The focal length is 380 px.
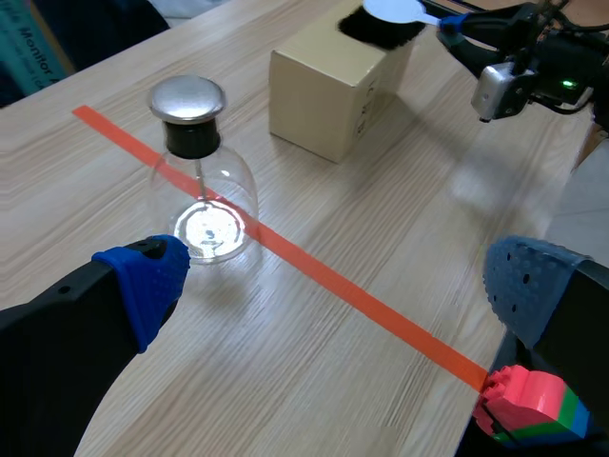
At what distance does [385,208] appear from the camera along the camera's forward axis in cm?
39.8

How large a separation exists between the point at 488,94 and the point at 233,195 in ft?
0.794

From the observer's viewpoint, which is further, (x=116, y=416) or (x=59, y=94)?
(x=59, y=94)

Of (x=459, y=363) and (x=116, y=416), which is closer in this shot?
(x=116, y=416)

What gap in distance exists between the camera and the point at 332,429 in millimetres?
277

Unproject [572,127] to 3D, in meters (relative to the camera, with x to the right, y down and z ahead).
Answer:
(0.358, -0.148, 0.501)

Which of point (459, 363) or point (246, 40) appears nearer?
point (459, 363)

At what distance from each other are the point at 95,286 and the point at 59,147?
41.7cm

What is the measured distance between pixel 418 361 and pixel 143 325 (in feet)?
0.882

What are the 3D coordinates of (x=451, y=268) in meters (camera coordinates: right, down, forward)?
(0.140, 0.031, 0.364)

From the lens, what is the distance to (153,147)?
419mm

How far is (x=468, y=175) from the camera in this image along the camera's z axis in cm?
43.5

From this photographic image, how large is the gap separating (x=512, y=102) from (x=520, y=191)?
0.434 feet

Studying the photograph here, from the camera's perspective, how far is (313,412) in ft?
0.928

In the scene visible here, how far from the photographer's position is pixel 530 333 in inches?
3.55

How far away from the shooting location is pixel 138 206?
1.224 feet

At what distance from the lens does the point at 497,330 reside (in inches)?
13.02

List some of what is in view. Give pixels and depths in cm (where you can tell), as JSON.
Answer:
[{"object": "flat white round disc", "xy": [400, 10]}, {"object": "pale wooden table", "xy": [285, 380], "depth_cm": 29.4}, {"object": "electroscope", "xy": [201, 186], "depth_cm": 28.9}]
